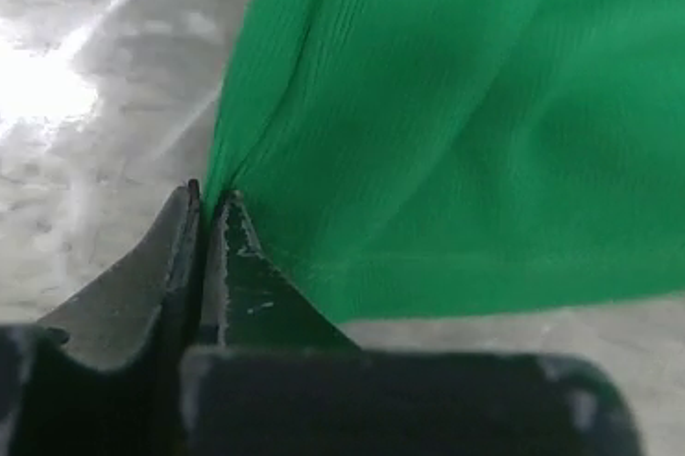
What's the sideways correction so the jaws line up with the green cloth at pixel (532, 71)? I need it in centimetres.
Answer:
right 7.1
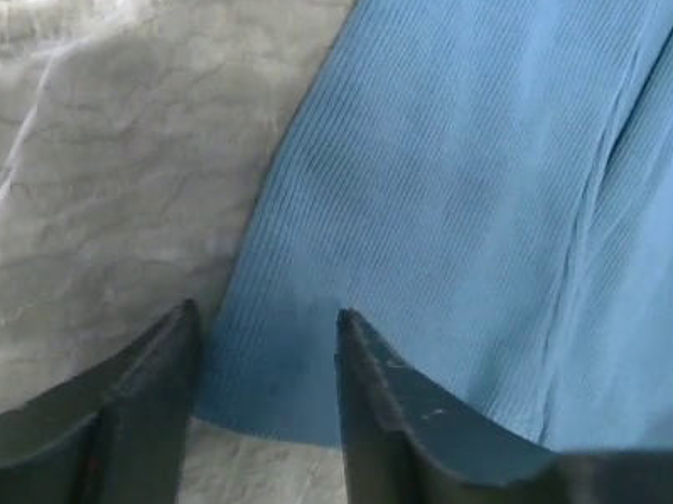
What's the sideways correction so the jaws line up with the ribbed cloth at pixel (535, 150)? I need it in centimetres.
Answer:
right 7.4
